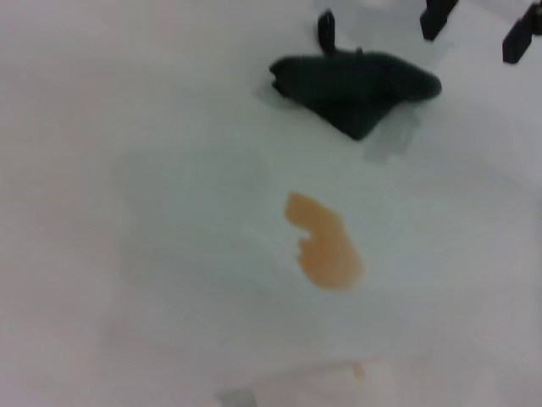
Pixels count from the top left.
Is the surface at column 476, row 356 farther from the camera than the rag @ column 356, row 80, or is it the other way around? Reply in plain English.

The rag @ column 356, row 80 is further away.

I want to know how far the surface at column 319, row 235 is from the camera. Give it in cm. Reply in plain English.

It's roughly 35.5 centimetres from the lens.

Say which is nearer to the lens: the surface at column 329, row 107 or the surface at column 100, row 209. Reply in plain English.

The surface at column 100, row 209, it seems.

